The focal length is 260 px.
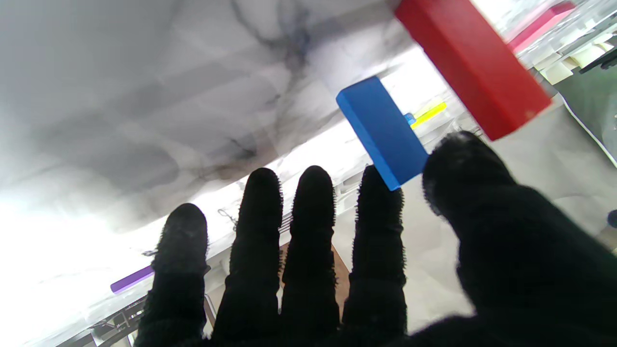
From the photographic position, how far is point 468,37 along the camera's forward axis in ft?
0.209

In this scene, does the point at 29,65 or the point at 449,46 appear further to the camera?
the point at 449,46

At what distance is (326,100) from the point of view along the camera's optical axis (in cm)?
10.4

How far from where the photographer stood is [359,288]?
0.333ft

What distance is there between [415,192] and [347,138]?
25.03 inches

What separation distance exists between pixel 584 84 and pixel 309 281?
3160mm

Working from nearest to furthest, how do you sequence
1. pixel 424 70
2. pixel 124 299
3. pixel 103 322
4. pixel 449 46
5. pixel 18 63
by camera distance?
pixel 18 63
pixel 449 46
pixel 424 70
pixel 124 299
pixel 103 322

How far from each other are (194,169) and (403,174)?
0.077 m

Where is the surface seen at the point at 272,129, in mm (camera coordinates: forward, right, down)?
(101, -11, -18)

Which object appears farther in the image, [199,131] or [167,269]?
[167,269]

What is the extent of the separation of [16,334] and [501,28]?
0.384 meters

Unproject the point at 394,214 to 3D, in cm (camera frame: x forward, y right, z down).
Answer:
(10.5, 3.7, 1.5)

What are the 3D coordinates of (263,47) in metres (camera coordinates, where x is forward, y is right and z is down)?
(0.056, -0.008, -0.028)

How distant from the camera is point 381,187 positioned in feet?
0.348

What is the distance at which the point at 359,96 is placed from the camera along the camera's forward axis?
0.102 meters

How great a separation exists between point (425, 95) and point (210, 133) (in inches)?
7.62

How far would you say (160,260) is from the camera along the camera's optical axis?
95 mm

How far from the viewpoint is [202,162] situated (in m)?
0.093

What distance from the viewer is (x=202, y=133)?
75mm

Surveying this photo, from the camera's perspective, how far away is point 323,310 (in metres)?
0.094

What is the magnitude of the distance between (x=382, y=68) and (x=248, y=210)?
0.078 meters

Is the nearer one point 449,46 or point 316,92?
point 449,46

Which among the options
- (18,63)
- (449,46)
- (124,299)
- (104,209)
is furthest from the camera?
(124,299)
